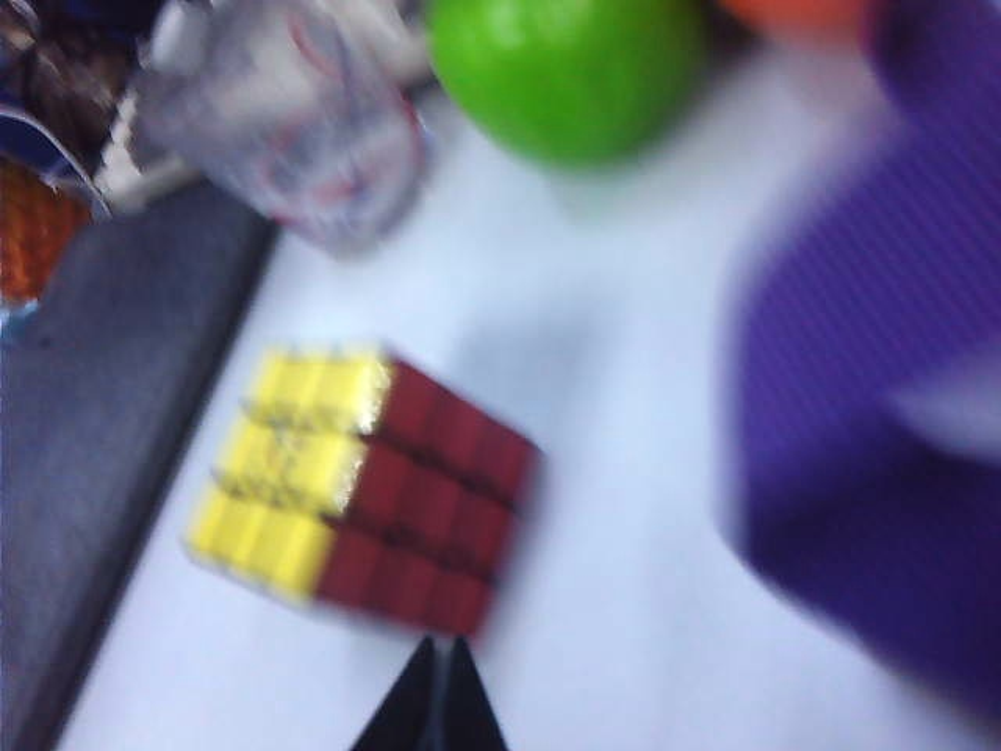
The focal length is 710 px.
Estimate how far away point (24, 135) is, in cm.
55.0
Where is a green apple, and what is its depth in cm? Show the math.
Pixel: (571, 82)
Edge pixels: (441, 82), (693, 82)
Span in pixels = 693 - 441 = 252 px
Actual span: about 7.1 cm
Depth = focal length * actual span / span in pixels = 710 * 7.1 / 252 = 20.0 cm
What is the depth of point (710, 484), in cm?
16.4
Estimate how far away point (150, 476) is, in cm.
31.8
